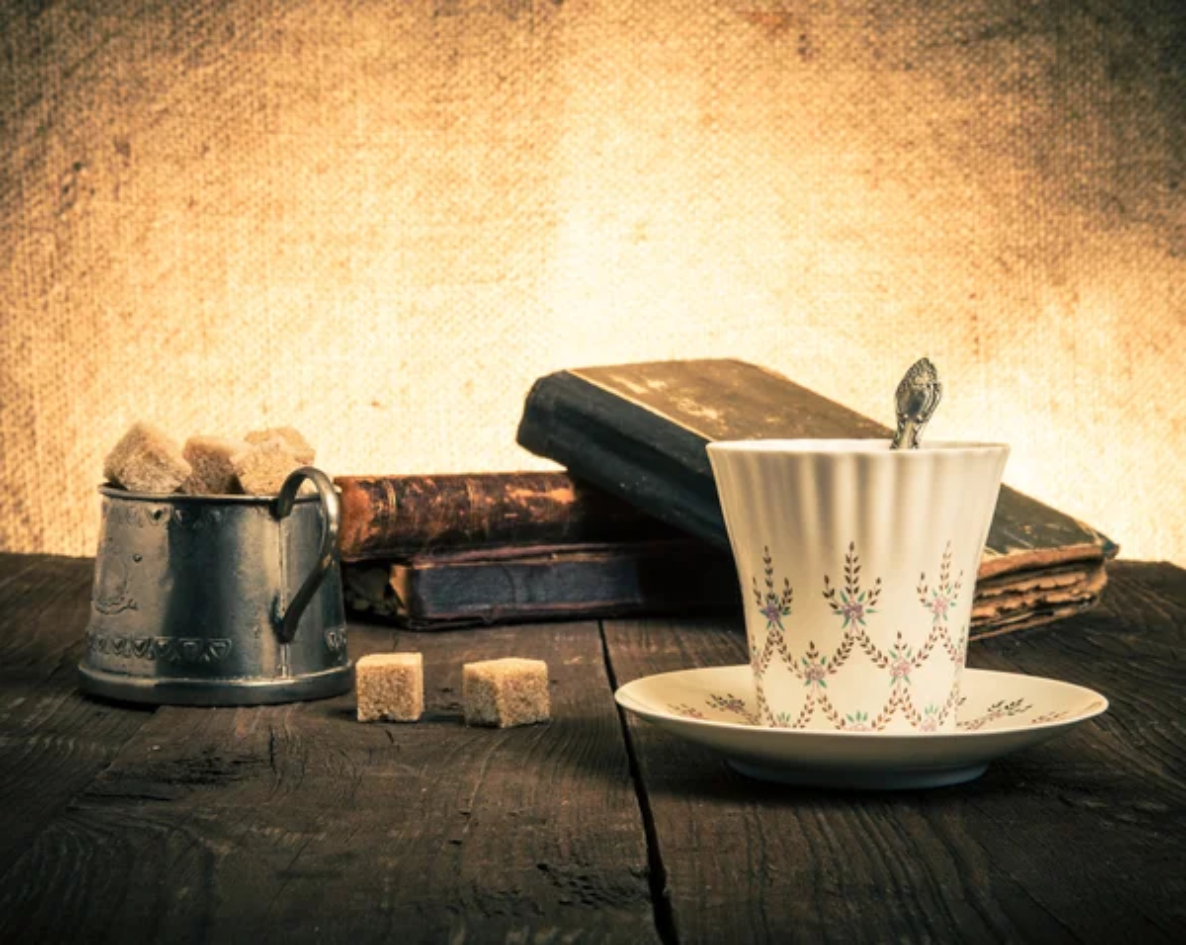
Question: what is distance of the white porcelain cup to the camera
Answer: approx. 23.9 in

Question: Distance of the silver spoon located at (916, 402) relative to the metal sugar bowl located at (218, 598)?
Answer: approx. 10.1 in

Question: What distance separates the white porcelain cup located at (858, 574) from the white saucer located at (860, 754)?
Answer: approx. 2.1 in

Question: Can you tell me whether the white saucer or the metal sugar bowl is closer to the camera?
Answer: the white saucer

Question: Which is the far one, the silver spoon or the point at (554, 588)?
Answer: the point at (554, 588)

